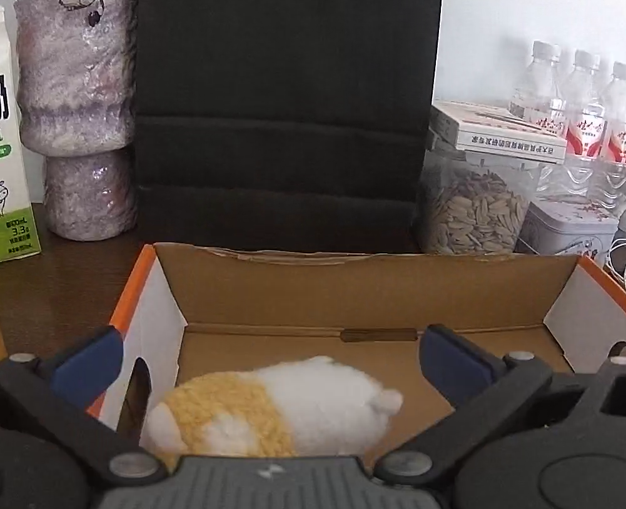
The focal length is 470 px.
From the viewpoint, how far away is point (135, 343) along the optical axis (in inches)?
8.99

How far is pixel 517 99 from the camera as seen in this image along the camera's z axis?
46.6cm

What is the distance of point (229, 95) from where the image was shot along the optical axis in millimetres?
366

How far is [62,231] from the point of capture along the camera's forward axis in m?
0.413

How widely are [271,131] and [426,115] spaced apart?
0.433 ft

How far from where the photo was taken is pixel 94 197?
0.404 metres

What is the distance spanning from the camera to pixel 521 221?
429mm

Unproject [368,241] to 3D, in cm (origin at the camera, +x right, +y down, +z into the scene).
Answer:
(5.1, -1.2, 43.1)

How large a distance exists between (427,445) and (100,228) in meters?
0.419

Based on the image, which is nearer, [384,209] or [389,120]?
[389,120]

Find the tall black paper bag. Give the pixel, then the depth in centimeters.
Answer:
(291, 72), 35.9 centimeters

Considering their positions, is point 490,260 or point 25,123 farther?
point 25,123

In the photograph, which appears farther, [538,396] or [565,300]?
[565,300]

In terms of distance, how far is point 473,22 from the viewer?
444 mm

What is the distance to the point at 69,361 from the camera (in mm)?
101

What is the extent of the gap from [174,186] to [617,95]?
1.692 ft

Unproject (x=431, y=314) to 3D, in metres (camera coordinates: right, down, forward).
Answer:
(0.087, 0.045, 0.336)

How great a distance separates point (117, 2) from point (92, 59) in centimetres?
5.4

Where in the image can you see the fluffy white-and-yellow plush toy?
(275, 406)
